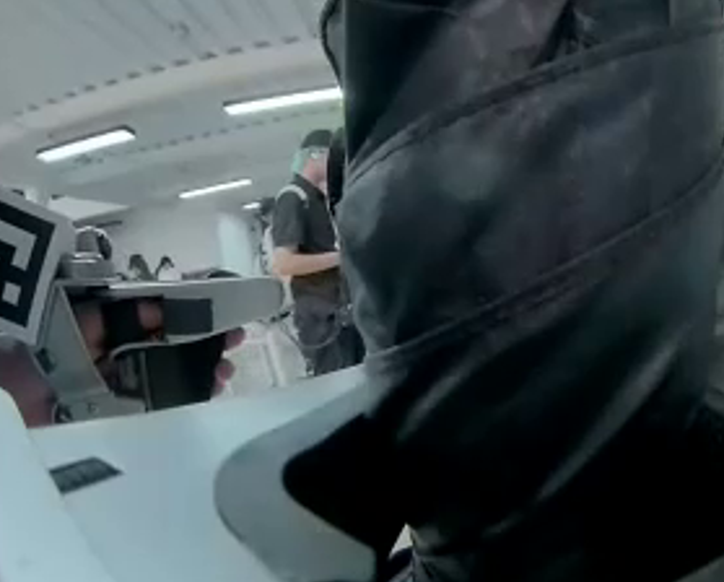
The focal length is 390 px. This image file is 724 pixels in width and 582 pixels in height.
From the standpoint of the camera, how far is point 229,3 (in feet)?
7.771

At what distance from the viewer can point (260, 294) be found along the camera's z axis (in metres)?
0.263

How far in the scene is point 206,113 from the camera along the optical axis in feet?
14.227

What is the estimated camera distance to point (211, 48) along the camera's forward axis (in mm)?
2937
